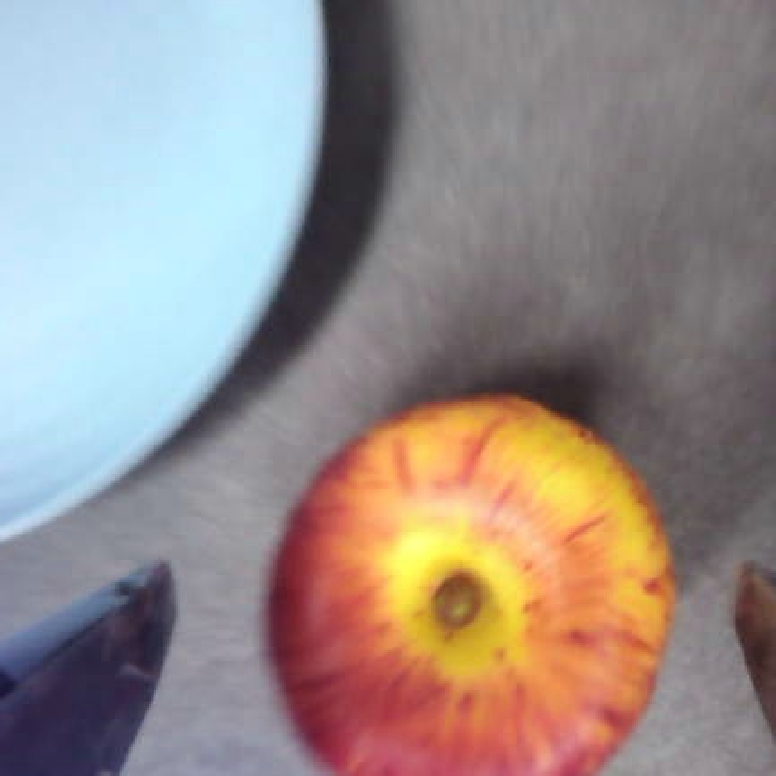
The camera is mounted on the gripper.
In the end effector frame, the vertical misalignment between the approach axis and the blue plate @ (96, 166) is 6.1 cm up.
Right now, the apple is 0.7 cm from the gripper tips.
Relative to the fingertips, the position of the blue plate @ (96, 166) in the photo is higher.
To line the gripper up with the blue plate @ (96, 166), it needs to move 8.1 cm left.
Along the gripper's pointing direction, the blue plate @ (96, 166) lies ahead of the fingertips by 7.6 cm.
